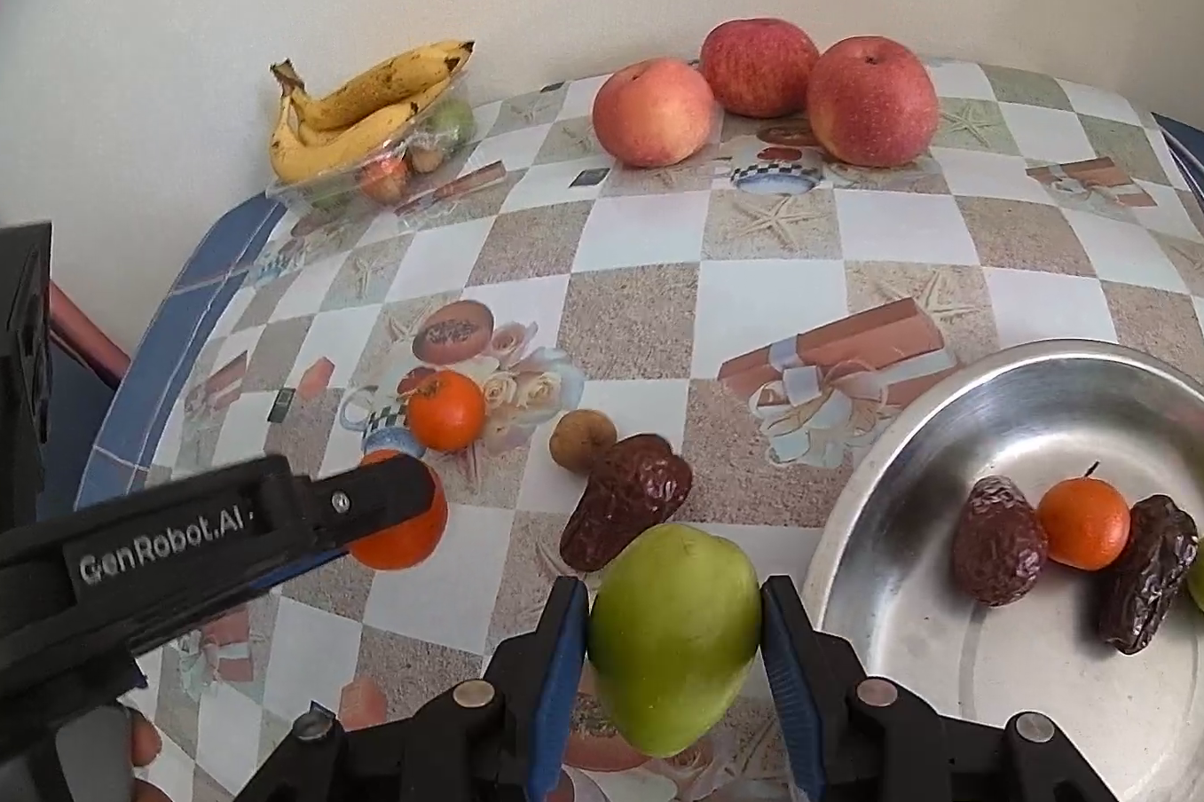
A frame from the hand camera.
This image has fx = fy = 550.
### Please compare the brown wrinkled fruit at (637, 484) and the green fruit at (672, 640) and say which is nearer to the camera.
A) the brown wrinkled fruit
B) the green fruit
B

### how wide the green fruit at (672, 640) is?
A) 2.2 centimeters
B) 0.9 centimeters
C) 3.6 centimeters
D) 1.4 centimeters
C

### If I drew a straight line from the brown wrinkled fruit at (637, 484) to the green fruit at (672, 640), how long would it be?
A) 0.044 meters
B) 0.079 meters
B

